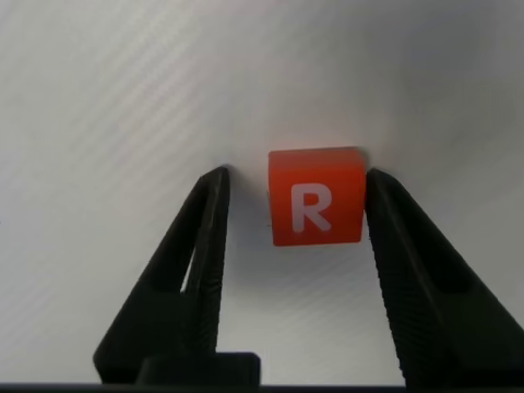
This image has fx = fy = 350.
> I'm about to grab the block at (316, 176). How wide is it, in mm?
approx. 29 millimeters
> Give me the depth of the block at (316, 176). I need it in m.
approx. 0.106 meters
